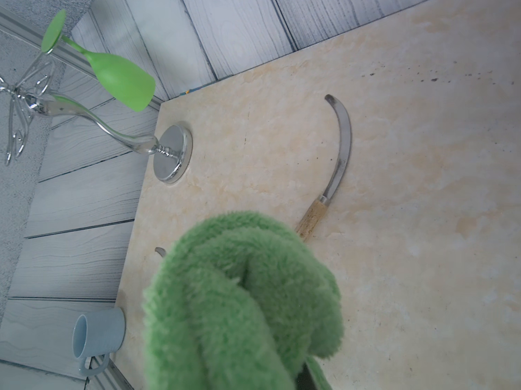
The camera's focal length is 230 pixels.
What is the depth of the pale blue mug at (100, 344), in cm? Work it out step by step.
Physical size ≈ 14.5 cm
Opposite edges: (95, 311), (104, 369)
Size in pixels = sqrt((104 - 95)^2 + (369 - 311)^2) = 59 px
Distance from the camera = focal length * physical size / size in pixels = 230 * 14.5 / 59 = 56.5 cm
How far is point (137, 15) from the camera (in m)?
0.441
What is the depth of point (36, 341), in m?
0.563
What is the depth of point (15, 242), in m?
0.528
